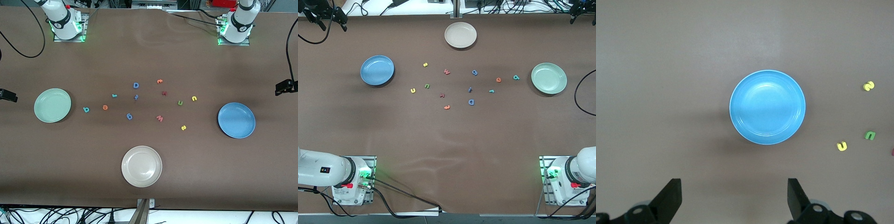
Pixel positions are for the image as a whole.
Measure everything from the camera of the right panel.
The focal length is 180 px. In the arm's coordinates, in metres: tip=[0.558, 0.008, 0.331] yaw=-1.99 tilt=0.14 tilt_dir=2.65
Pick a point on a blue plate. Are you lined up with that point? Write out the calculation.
Blue plate: at (766, 107)
Where the gripper would land: (744, 109)
Gap right in the picture ≈ 0.063 m
Gap up in the picture ≈ 0.003 m
Picture right, in the arm's axes = (cos(yaw), sin(yaw)) = (cos(-1.99), sin(-1.99)) = (-0.407, -0.913)
Picture up, in the arm's axes = (-sin(yaw), cos(yaw)) = (0.913, -0.407)
Move = gap right × picture right + gap up × picture up = 0.063 × (-0.407, -0.913) + 0.003 × (0.913, -0.407) = (-0.023, -0.059) m
Goal = tip + move = (0.558, 0.008) + (-0.023, -0.059) = (0.535, -0.051) m
Length of the move = √((-0.023)² + (-0.059)²) = 0.063 m
Lined up (within 0.02 m)? 0.063 ≥ 0.02, so no
